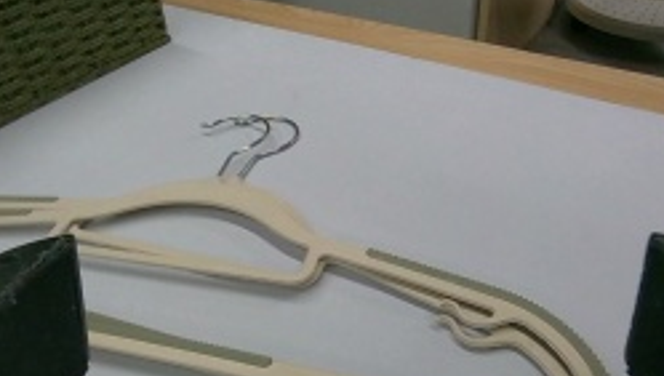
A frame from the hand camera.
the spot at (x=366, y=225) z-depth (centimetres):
31.9
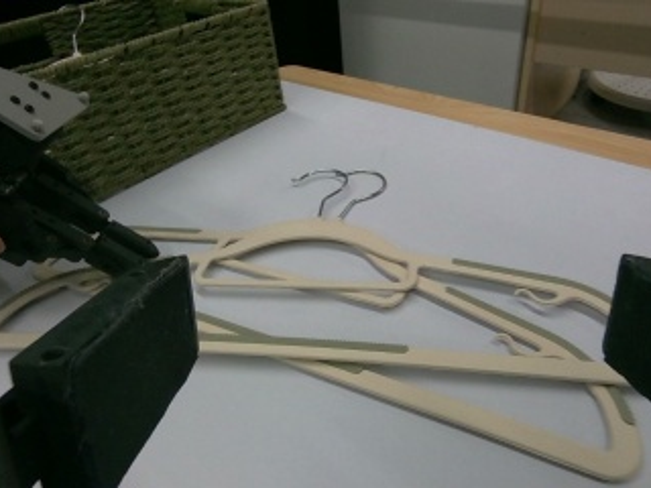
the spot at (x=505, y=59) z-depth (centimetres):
137.3
